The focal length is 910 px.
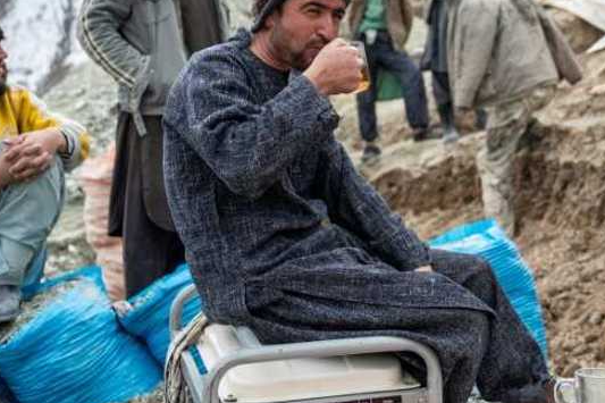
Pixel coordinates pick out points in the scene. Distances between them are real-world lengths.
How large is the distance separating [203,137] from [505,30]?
455 centimetres

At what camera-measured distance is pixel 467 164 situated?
7.96 meters

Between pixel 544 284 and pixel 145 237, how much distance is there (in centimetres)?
273

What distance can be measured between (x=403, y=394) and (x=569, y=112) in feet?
17.9

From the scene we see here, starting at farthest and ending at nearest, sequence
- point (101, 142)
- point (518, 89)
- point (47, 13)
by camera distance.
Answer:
point (47, 13) → point (101, 142) → point (518, 89)

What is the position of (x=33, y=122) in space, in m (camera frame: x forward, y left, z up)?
(4.59, 1.33, 0.39)

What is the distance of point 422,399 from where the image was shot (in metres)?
2.40

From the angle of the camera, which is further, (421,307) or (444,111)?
(444,111)

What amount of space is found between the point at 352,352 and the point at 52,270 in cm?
569

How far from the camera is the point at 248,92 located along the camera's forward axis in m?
2.49

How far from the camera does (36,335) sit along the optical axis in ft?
13.5

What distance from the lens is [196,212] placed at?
2464mm

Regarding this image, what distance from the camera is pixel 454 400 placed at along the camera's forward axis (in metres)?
2.49

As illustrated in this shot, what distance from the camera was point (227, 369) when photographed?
7.45ft

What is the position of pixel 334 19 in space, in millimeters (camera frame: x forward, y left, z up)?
(2557, -90, 510)

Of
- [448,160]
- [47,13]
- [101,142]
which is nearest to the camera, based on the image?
[448,160]

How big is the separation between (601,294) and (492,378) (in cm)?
293

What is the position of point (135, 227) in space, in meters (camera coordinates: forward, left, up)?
(4.43, 0.80, -0.13)

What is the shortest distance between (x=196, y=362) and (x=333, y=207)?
62 cm

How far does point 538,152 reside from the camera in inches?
282

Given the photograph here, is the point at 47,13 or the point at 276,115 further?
the point at 47,13

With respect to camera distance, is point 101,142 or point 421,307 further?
point 101,142

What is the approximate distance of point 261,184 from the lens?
7.69 feet
